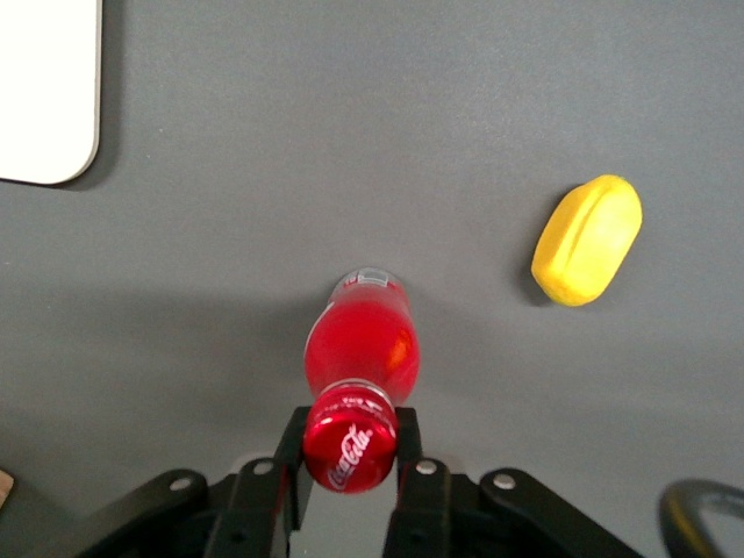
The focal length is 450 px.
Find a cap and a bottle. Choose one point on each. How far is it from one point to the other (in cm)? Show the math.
Cap: at (350, 442), depth ≈ 12.6 cm
Bottle: at (363, 345), depth ≈ 17.6 cm
Difference in the image plane ≈ 2.0 cm
Depth difference = 17.6 − 12.6 = 5.0 cm
Straight-line distance = √(difference in the image plane² + depth difference²) = √(2.0² + 5.0²) = 5.4 cm
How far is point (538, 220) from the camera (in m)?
0.30
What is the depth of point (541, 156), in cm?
29.2
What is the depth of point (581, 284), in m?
0.27
